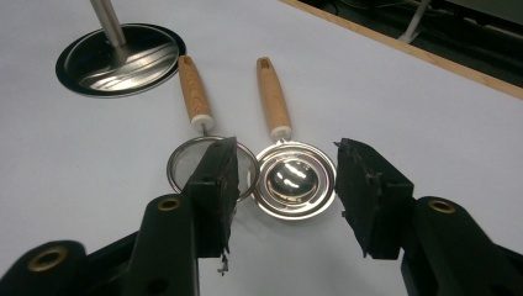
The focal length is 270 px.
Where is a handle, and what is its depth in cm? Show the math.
Pixel: (271, 93)
Endpoints: (263, 101), (283, 96)
Apparent size = sqrt((283 - 263)^2 + (101 - 96)^2) = 21 px
True size ≈ 2.1 cm
Distance = focal length * true size / apparent size = 270 * 2.1 / 21 = 27.0 cm
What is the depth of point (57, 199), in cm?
21.2
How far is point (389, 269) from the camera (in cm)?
19.0
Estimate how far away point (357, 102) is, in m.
0.291
